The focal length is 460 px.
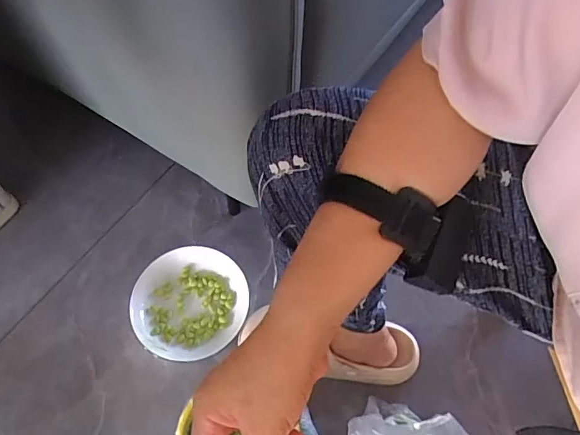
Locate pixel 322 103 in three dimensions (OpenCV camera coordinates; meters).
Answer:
(0.025, -0.089, 0.361)

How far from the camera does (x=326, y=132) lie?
35.3 centimetres

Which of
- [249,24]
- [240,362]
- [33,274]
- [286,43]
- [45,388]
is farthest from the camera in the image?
[33,274]

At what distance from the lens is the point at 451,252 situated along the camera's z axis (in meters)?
0.38

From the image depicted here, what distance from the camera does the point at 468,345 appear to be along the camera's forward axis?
69.0 centimetres

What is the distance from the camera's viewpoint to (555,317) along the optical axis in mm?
376

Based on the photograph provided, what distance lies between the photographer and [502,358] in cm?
68.2

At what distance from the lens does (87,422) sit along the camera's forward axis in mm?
635

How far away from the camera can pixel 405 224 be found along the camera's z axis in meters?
0.30

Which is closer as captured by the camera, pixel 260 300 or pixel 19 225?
pixel 260 300

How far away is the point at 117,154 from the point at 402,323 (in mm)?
607

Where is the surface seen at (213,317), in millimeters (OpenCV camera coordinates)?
(-121, 157, 713)

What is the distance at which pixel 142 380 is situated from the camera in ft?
2.21

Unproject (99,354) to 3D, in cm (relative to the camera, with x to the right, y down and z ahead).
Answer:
(-29.2, 21.0, 68.0)

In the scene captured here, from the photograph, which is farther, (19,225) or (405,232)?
(19,225)

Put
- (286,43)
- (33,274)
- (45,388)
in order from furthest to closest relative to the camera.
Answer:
(33,274) > (45,388) > (286,43)

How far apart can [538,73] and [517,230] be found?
144 mm

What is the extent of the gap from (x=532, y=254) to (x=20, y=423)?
68.2 centimetres

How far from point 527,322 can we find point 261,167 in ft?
0.86

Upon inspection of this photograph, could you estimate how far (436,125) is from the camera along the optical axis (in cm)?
30.0

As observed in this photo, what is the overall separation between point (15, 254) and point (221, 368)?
68.2cm

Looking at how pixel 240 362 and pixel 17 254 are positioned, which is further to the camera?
pixel 17 254

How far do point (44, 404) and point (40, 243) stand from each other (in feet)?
0.96
